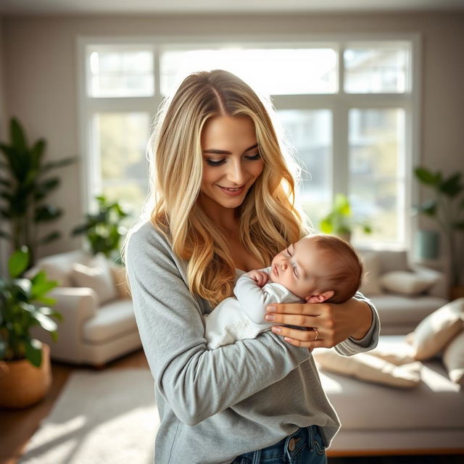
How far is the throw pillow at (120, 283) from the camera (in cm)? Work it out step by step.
Opposite edges: (116, 264), (125, 299)
True size ≈ 36.6 cm
Apparent size = √((125 − 116)² + (299 − 264)²) = 36 px
Focal length ≈ 500 px
Depth = focal length × true size / apparent size = 500 × 36.6 / 36 = 508.3 cm
